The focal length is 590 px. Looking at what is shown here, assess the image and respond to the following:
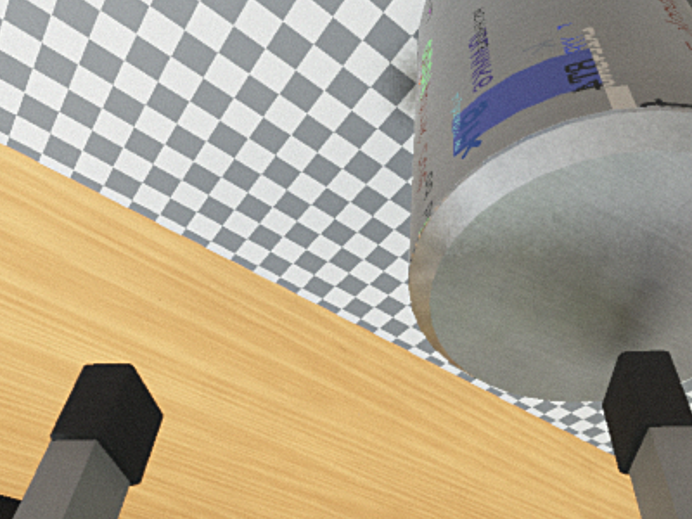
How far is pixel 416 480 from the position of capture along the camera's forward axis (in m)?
0.400

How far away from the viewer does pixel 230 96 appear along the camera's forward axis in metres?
0.210

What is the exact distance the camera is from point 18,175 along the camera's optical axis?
24.9 centimetres

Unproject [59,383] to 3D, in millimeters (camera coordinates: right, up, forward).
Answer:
(-156, -70, 350)

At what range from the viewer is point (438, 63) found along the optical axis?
0.438ft

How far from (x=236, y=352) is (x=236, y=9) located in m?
0.176

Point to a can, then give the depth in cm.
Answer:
(589, 166), 8.5 cm

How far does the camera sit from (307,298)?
27.6 cm

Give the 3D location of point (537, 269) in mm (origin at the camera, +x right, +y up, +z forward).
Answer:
(33, -2, 100)

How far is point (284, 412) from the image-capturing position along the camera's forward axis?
1.154 feet

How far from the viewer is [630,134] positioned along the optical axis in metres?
0.082

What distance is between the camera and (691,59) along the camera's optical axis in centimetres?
9.4
